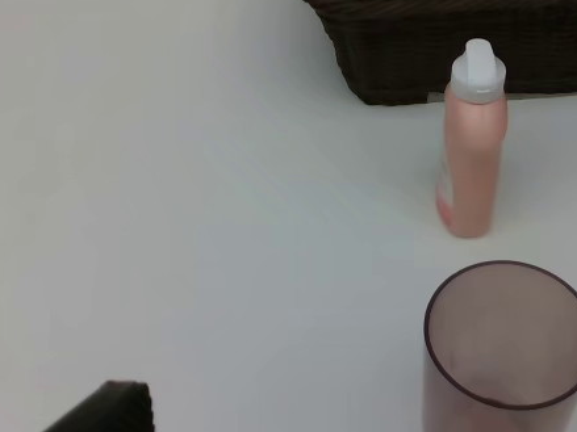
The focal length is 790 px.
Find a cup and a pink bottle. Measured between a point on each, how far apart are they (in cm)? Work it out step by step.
Cup: pixel (510, 334), depth ≈ 36.9 cm
Pink bottle: pixel (475, 99), depth ≈ 40.7 cm
Difference in the image plane ≈ 11.5 cm
Depth difference = 40.7 - 36.9 = 3.8 cm
Straight-line distance = √(difference in the image plane² + depth difference²) = √(11.5² + 3.8²) = 12.1 cm
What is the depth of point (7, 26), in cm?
59.7
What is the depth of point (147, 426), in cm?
12.0
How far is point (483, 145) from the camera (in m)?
0.416
